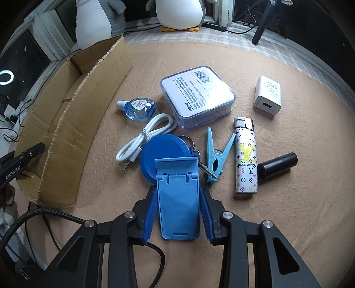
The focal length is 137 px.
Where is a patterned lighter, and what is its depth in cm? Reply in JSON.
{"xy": [246, 159], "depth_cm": 12.1}
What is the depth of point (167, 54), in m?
0.204
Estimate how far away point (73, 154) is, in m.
0.121
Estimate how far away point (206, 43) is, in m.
0.210
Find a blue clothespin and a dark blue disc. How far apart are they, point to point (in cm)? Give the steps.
Blue clothespin: pixel (215, 155), depth ≈ 12.4 cm
Dark blue disc: pixel (164, 148), depth ≈ 12.6 cm
Difference across the image ≈ 4.8 cm
Depth difference = 12.6 - 12.4 = 0.2 cm
Straight-line distance = √(difference across the image² + depth difference²) = √(4.8² + 0.2²) = 4.8 cm
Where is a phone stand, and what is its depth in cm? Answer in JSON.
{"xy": [177, 199], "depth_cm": 11.2}
